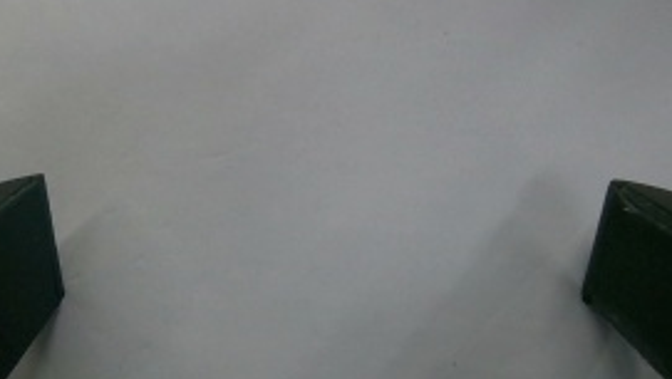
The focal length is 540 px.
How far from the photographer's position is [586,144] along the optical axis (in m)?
0.116

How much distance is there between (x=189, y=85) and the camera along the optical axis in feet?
0.367

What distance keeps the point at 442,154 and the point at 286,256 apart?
3.8cm

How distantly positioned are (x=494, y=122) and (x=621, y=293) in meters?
0.045

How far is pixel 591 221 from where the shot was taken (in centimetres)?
10.8

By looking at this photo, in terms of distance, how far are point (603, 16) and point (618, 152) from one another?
3.8 centimetres

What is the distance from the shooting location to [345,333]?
9.2 centimetres

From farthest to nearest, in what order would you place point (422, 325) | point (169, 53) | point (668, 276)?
1. point (169, 53)
2. point (422, 325)
3. point (668, 276)

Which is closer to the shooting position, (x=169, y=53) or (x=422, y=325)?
(x=422, y=325)

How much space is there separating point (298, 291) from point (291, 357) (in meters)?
0.012

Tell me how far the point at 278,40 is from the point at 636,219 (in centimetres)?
7.8

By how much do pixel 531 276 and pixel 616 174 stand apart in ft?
0.099

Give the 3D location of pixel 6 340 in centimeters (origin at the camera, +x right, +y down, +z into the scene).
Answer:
(-4.3, 2.0, 6.6)

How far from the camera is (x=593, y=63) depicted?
0.414 feet

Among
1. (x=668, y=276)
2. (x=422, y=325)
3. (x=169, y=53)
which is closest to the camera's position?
(x=668, y=276)

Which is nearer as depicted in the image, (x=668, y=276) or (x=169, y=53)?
(x=668, y=276)

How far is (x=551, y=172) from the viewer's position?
11.2 centimetres

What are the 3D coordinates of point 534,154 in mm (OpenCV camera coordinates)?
(40, -7, 113)

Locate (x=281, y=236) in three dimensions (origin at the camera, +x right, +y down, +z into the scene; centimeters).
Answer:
(-1.0, 0.9, 9.9)

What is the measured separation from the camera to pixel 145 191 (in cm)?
10.0

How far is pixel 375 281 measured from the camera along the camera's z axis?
0.097 meters

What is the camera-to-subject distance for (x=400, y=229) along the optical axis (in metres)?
0.102

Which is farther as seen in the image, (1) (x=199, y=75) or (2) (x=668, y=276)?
(1) (x=199, y=75)
